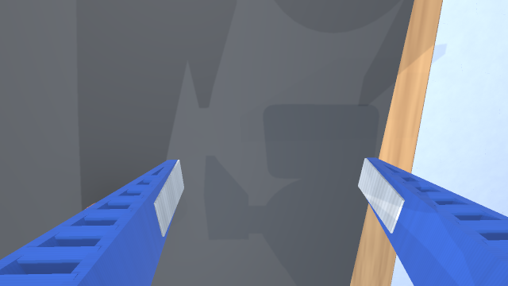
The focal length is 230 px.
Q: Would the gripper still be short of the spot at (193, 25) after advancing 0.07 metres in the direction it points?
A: no
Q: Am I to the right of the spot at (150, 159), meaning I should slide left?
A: yes
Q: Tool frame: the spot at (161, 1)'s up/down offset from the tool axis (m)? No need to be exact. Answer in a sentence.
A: Aligning the fingers with the spot at (161, 1), as seen in the wrist camera, takes a vertical move of 0.07 metres up.
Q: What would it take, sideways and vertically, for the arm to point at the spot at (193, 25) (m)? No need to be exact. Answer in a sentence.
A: To point right at the spot at (193, 25), I need to shift 0.04 metres to the left and 0.06 metres up.
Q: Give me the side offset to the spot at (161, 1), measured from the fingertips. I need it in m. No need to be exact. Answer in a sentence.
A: The lateral shift required before the jaws line up with the spot at (161, 1) is 0.05 metres to the left.
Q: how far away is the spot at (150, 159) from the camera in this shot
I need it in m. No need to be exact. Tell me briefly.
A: The camera depth at the spot at (150, 159) is 0.15 metres.
